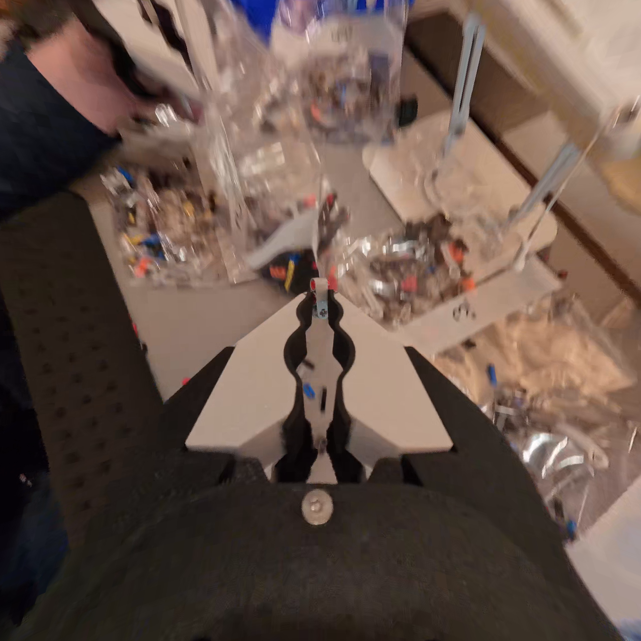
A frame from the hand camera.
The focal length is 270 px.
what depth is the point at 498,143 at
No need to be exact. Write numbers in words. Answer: thirty-seven centimetres
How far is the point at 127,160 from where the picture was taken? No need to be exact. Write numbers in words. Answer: thirty-three centimetres
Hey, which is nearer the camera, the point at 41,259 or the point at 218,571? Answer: the point at 218,571
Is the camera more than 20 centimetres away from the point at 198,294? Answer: yep
